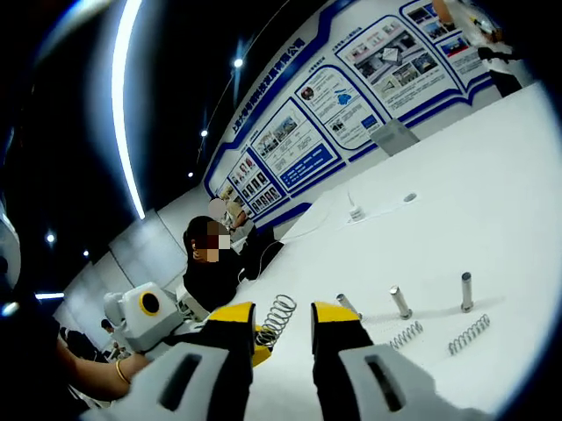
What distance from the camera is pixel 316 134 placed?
2219 millimetres

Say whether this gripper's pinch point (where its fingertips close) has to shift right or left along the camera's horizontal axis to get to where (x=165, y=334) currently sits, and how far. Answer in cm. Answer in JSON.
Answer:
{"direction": "left", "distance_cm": 13.4}

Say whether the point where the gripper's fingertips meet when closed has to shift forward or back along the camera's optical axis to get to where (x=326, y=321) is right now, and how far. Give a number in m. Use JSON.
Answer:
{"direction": "back", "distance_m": 0.046}

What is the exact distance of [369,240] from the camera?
1.299 feet

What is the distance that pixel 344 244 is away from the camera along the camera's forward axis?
0.466m

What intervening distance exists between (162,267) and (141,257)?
23.59 inches

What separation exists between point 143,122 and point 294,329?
3.073 m

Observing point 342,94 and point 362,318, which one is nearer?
point 362,318

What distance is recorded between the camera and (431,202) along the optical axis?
31.6 cm

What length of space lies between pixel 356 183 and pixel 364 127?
136.5 centimetres

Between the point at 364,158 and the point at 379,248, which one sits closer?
the point at 379,248

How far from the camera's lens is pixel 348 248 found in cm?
43.3

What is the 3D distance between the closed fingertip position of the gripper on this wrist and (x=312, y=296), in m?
0.266

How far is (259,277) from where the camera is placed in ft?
2.232

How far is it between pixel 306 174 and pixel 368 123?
1.221 metres

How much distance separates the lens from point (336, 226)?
60.7 centimetres

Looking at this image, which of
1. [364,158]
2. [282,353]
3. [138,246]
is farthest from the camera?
[138,246]

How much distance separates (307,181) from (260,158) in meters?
0.925

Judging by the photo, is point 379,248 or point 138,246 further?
point 138,246

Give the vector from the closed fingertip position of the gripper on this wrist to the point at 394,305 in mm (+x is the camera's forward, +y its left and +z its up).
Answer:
(75, -148, -61)

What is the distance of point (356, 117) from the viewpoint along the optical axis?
180.1cm

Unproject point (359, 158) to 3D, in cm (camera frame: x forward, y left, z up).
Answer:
(209.1, -93.7, 73.4)

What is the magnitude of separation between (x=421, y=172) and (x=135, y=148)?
348.7 centimetres

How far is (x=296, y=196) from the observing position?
10.128 ft

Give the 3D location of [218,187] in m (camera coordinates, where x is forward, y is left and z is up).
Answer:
(4.322, 1.636, 0.737)

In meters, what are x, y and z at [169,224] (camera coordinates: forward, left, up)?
(4.084, 2.933, -0.203)

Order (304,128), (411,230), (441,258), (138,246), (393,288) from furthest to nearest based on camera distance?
(138,246), (304,128), (411,230), (441,258), (393,288)
